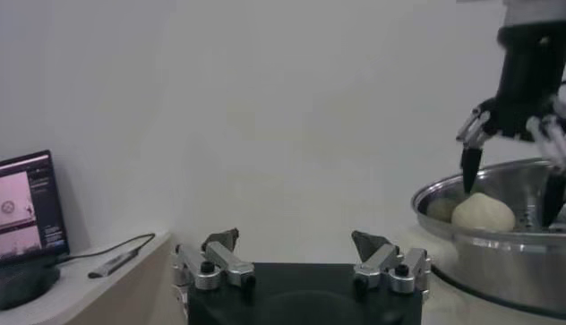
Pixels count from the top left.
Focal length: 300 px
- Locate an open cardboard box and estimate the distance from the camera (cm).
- Not in view.
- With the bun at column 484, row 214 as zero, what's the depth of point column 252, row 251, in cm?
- 30.3 cm.
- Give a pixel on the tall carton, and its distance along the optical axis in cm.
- Not in view.
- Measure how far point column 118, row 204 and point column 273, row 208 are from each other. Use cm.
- 38.1 cm.
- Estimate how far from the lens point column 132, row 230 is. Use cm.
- 72.3 cm.
